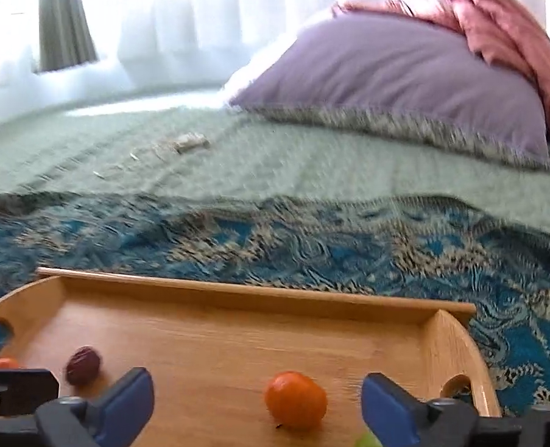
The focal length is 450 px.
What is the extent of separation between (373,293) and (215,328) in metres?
0.139

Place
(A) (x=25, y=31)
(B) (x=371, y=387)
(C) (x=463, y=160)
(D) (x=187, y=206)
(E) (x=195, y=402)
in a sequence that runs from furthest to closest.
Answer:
(A) (x=25, y=31)
(C) (x=463, y=160)
(D) (x=187, y=206)
(E) (x=195, y=402)
(B) (x=371, y=387)

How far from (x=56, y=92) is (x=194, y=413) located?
1813mm

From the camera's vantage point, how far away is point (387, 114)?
826 millimetres

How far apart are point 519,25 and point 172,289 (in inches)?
36.80

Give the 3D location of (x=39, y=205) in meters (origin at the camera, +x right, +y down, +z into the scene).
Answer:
(-0.346, -0.033, 0.608)

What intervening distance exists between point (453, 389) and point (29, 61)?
5.866ft

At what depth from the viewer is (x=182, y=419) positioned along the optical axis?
253 mm

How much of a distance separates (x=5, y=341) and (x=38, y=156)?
0.719 meters

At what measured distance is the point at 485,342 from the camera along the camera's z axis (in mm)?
308

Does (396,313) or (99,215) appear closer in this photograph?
(396,313)

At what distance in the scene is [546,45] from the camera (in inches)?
32.59

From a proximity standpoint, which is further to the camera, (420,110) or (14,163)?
(14,163)

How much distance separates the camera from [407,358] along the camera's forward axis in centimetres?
29.4

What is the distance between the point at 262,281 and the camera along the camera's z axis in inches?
15.63

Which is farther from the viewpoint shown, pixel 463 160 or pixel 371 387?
pixel 463 160

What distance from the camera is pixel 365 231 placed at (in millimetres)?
488

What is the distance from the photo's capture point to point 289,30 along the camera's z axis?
1.505 m

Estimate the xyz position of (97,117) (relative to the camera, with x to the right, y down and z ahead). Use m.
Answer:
(-0.529, -0.330, 1.279)

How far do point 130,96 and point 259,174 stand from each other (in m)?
1.135

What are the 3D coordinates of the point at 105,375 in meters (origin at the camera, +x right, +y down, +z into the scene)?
(-0.118, 0.104, 0.287)

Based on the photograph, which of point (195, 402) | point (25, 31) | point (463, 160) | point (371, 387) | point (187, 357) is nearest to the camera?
point (371, 387)

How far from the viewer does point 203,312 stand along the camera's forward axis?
0.350m
